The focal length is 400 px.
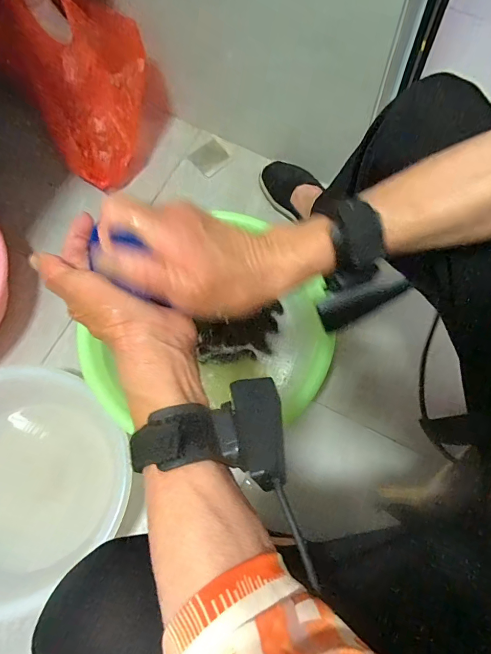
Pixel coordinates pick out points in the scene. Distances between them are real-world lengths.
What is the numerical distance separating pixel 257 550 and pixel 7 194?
0.794 metres

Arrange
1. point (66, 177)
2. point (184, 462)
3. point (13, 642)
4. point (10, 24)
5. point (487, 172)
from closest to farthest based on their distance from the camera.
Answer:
point (184, 462), point (487, 172), point (13, 642), point (10, 24), point (66, 177)

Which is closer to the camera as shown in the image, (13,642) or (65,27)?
(13,642)

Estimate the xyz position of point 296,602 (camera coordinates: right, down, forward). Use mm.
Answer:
(26, 140, 183)

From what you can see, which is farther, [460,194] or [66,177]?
[66,177]

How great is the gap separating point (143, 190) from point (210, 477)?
30.42 inches

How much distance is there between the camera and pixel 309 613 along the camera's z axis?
184 mm

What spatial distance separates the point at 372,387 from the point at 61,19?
749 millimetres

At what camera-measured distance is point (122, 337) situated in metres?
0.254

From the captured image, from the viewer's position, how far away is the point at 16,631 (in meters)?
0.566

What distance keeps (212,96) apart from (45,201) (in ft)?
1.195

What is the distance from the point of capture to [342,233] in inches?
10.43

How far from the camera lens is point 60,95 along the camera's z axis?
2.408 ft

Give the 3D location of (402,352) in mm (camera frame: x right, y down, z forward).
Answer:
(261, 45, 636)

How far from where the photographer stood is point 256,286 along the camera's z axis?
26.8cm

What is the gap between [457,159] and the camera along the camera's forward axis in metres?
0.265

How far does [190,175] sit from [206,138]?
9.0 cm

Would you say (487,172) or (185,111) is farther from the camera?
(185,111)

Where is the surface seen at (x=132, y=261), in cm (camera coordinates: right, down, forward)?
(-6.7, -3.7, 25.0)

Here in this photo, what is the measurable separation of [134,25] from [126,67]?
0.189 feet

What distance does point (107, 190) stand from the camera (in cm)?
82.4

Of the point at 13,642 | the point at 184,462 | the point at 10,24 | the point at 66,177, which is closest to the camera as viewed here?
the point at 184,462

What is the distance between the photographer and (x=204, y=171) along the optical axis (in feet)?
2.770
